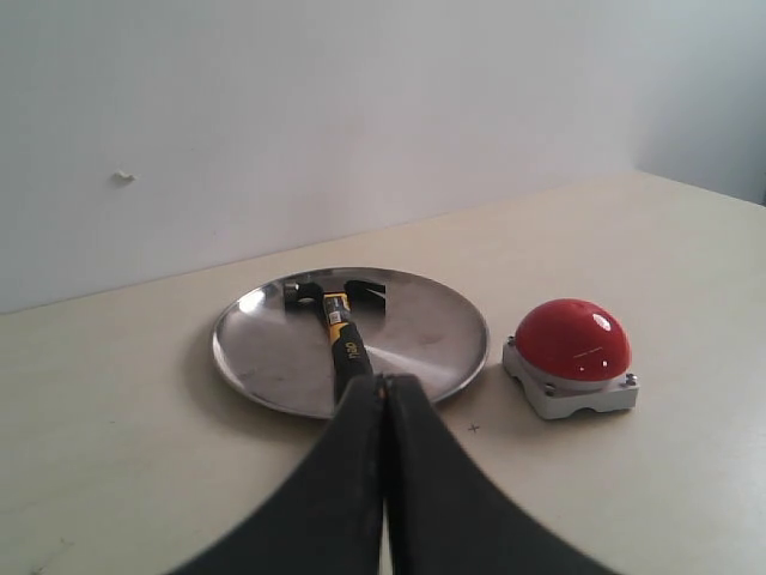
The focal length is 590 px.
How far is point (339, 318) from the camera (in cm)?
56.7
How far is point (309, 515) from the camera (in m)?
0.070
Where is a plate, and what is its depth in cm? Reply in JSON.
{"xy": [265, 347], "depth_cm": 55.9}
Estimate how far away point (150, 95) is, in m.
0.618
